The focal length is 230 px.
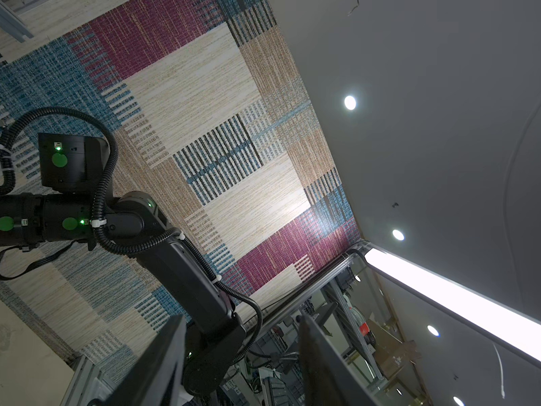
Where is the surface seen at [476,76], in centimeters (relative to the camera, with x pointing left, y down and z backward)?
(-109.2, -63.9, -137.2)

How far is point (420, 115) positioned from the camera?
68.49 inches

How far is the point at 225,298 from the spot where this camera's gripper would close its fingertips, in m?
0.308

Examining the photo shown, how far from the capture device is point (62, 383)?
495 mm

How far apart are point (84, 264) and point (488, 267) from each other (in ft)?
8.803

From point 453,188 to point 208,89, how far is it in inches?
78.41

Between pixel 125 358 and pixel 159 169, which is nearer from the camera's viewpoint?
pixel 159 169

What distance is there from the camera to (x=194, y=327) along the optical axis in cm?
36.3

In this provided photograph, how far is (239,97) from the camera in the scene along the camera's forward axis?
623 millimetres

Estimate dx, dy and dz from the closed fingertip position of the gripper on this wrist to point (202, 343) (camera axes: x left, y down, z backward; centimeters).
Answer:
(9.6, 16.0, -25.9)

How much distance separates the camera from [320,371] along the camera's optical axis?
81 millimetres

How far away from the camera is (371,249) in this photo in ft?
2.766

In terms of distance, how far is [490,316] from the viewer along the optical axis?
0.554 metres

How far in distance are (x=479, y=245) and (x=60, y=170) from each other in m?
2.570

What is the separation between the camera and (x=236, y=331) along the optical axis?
0.356 m

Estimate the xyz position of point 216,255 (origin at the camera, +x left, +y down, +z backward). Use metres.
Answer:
(0.173, 0.152, -0.691)

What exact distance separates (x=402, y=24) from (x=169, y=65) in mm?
1559

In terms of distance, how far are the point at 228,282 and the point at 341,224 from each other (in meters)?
0.448

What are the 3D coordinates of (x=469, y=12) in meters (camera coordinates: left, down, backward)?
(-0.963, -0.873, -1.239)

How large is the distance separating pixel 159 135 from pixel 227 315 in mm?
451

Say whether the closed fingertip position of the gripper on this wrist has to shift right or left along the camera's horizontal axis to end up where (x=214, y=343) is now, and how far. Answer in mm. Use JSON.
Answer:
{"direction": "left", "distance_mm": 74}

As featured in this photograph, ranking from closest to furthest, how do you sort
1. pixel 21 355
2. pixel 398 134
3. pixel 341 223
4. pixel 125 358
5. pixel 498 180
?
pixel 21 355 → pixel 125 358 → pixel 341 223 → pixel 498 180 → pixel 398 134

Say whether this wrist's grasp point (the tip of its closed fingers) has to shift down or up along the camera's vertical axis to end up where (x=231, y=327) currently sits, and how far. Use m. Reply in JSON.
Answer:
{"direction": "down", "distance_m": 0.135}

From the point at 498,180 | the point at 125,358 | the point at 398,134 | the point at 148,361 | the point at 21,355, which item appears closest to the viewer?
the point at 148,361

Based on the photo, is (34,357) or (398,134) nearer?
(34,357)

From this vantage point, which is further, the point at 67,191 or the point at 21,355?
the point at 21,355

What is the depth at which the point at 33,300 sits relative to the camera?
51.8 centimetres
